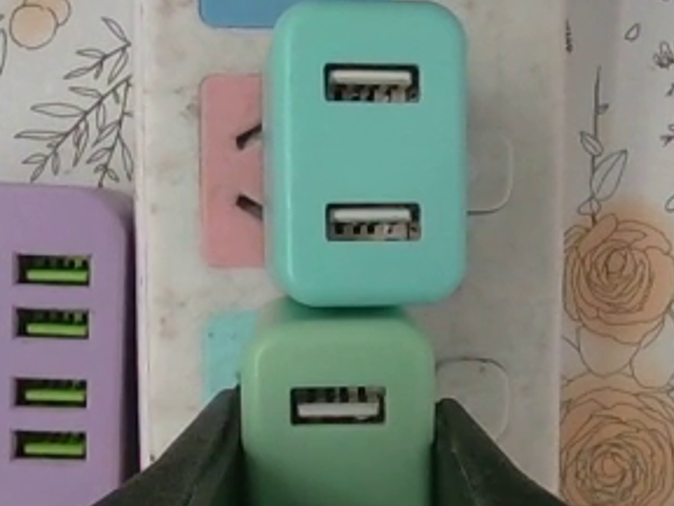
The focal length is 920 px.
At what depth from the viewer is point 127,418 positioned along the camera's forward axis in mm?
166

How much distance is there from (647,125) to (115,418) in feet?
0.415

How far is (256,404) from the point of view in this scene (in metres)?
0.120

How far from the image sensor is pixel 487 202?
167 millimetres

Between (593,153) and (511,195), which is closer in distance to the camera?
(511,195)

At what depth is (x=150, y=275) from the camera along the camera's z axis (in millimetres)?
163

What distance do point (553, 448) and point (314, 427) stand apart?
0.068 m

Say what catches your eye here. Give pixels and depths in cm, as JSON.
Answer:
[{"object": "boxy mid-green plastic charger plug", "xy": [338, 469], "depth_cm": 12.0}, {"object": "long white plastic power strip", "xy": [525, 92], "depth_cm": 16.7}, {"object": "teal two-port plastic charger", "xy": [366, 151], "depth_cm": 12.0}]

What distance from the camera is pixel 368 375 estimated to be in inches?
4.74

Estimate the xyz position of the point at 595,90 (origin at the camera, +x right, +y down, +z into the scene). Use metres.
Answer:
(0.056, -0.035, 0.199)

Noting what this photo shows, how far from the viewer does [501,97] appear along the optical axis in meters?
0.166

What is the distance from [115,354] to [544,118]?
8.8cm

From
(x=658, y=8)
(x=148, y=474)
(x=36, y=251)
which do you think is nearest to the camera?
(x=148, y=474)

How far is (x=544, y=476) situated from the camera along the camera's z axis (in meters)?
0.170

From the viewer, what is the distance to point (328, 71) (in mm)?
120

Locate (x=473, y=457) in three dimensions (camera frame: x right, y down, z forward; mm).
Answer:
(17, 25, 112)

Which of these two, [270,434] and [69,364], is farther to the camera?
[69,364]
